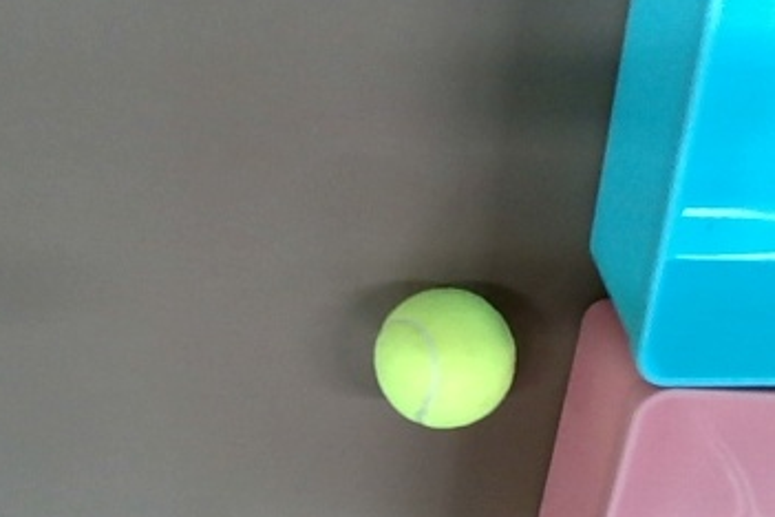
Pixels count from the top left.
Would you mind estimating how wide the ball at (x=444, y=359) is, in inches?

2.6 inches

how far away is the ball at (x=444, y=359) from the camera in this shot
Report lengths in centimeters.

38.2 centimeters

